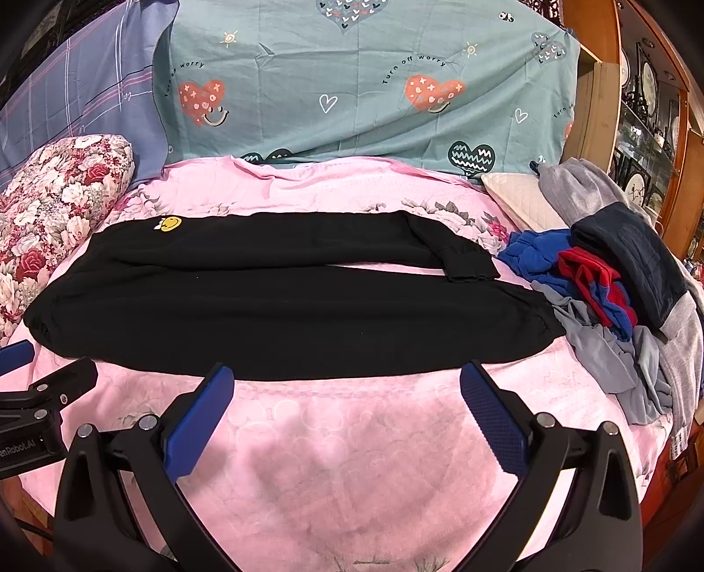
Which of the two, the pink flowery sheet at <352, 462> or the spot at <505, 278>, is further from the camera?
spot at <505, 278>
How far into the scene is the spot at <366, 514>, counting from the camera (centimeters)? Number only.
13.4
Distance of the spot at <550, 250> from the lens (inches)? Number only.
14.5
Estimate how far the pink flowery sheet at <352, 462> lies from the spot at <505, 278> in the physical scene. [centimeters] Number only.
35.8
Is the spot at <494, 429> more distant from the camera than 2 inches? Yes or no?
yes
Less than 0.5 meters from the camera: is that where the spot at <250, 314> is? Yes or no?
yes
